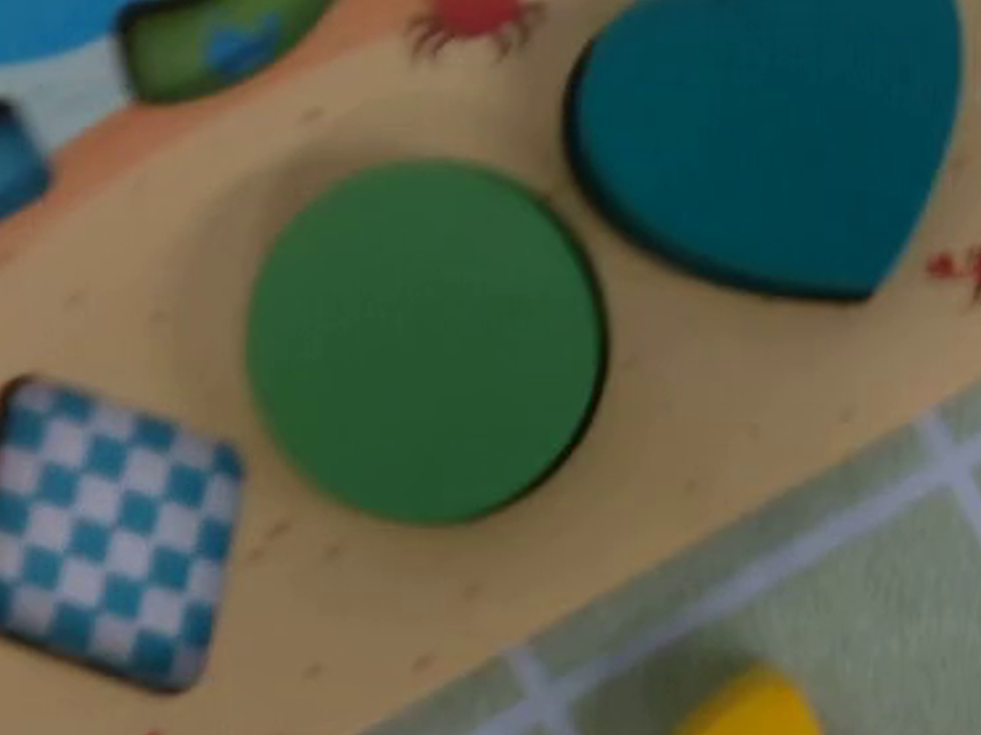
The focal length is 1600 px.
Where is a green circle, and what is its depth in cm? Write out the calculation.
Location: (427, 321)
Opposite edges: (425, 162), (425, 522)
Apparent size = 522 − 162 = 360 px
Physical size ≈ 3.3 cm
Depth = focal length × physical size ÷ apparent size = 1600 × 3.3 ÷ 360 = 14.7 cm
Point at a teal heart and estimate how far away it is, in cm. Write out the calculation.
Location: (760, 122)
Opposite edges: (615, 22), (942, 152)
Apparent size = √((942 − 615)² + (152 − 22)²) = 352 px
Physical size ≈ 3.2 cm
Depth = focal length × physical size ÷ apparent size = 1600 × 3.2 ÷ 352 = 14.5 cm
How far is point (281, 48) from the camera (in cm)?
15.7
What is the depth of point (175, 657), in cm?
15.6
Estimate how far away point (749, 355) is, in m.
0.155
